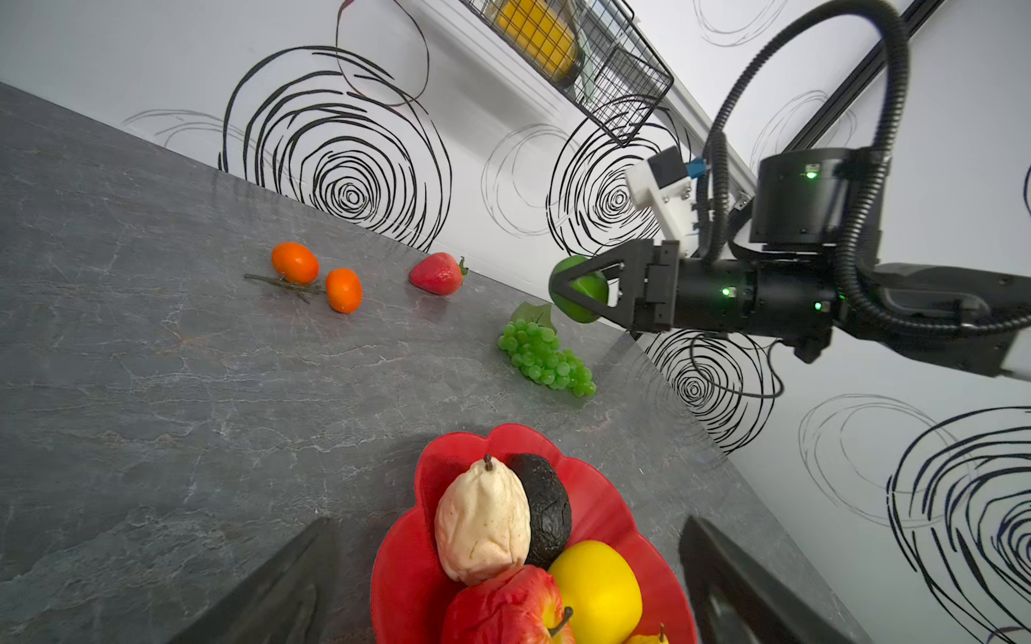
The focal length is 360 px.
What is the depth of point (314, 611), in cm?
8.2
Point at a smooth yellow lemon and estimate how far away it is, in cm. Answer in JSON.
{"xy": [599, 588], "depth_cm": 24.2}
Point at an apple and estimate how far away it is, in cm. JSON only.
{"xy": [502, 611], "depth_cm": 19.1}
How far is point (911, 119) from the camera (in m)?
0.661
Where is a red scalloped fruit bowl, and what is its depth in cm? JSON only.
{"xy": [413, 588], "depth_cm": 21.1}
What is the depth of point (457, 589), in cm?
24.3
